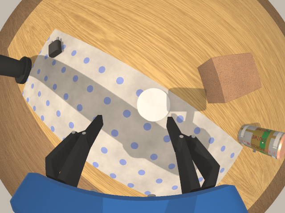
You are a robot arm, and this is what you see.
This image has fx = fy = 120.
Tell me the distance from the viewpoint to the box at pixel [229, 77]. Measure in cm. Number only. 15.9
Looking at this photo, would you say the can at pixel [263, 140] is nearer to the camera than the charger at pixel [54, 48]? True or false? True.
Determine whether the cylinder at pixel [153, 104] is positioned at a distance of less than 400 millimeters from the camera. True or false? True.
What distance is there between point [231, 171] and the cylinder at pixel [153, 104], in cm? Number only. 29.6
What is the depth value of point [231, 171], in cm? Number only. 22.4
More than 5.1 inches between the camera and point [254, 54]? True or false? True.
